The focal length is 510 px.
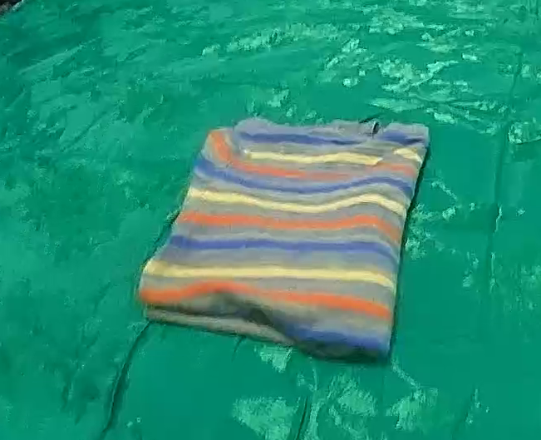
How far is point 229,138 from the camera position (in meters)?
0.525

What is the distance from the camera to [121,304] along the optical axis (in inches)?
15.92

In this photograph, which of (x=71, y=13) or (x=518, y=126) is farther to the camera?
(x=71, y=13)

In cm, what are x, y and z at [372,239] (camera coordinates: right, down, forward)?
(8.0, 1.5, 39.5)

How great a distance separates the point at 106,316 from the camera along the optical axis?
39.7 centimetres

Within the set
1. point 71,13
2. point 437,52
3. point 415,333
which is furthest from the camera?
point 71,13

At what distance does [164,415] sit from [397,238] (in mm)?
224

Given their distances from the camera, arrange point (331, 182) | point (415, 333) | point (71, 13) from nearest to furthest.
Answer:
point (415, 333)
point (331, 182)
point (71, 13)

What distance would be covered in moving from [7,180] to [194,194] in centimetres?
28.8

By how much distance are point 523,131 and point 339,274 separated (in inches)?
11.43

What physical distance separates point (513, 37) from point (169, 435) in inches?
28.72

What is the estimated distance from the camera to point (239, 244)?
0.409 meters

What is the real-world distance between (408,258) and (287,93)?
303 millimetres

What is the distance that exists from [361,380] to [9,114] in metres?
0.689

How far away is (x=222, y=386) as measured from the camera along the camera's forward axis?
1.095 ft

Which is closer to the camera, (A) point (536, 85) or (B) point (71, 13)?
(A) point (536, 85)

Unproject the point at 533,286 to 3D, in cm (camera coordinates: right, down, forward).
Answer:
(20.0, 4.6, 35.1)

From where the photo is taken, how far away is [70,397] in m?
0.343

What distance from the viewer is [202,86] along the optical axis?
664mm

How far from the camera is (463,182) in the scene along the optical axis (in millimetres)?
448

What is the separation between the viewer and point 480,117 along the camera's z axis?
0.526 m

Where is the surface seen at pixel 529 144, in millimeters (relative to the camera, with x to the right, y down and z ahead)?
(265, -88, 480)

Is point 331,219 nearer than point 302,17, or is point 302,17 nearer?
point 331,219
